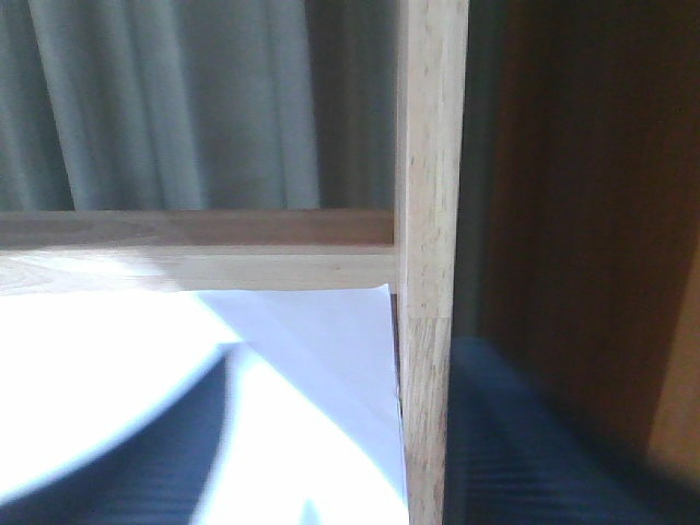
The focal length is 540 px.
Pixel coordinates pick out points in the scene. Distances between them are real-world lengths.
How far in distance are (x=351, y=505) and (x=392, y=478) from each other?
19 mm

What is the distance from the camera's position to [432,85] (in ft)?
0.436

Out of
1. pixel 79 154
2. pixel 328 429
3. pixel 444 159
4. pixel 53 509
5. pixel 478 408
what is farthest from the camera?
pixel 79 154

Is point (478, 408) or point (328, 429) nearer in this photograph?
point (478, 408)

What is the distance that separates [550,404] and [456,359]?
2.2 cm

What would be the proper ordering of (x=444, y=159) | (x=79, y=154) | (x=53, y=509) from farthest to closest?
(x=79, y=154), (x=444, y=159), (x=53, y=509)

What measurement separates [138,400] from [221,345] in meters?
0.044

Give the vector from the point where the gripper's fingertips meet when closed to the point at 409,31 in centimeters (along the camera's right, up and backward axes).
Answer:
(1.4, 8.2, -1.2)

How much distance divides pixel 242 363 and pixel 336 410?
0.189ft

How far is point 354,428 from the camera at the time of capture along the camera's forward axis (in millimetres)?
209

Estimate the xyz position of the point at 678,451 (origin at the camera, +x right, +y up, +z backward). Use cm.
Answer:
(17.8, -11.2, -29.7)

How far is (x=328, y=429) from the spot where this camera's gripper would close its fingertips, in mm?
104

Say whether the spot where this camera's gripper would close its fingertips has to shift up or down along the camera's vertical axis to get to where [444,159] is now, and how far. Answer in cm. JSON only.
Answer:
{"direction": "up", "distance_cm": 5.3}

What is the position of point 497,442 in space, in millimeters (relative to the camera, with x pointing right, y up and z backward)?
(21, -29, -79)

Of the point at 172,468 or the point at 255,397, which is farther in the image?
the point at 255,397

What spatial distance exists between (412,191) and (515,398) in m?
0.068

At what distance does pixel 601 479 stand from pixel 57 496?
6.5 centimetres

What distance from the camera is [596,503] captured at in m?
0.062

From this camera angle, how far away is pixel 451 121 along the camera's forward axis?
13.9 centimetres

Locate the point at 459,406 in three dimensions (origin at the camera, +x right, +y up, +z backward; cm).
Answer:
(1.9, -2.9, -9.7)

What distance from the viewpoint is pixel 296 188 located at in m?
0.617

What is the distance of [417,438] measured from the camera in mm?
163

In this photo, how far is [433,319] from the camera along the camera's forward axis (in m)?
0.152

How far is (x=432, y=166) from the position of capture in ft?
0.471

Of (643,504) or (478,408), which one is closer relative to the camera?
(643,504)

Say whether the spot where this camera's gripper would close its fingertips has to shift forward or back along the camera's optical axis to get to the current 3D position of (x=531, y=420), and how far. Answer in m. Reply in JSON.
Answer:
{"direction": "back", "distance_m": 0.036}

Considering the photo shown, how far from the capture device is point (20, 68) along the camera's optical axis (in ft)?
1.876
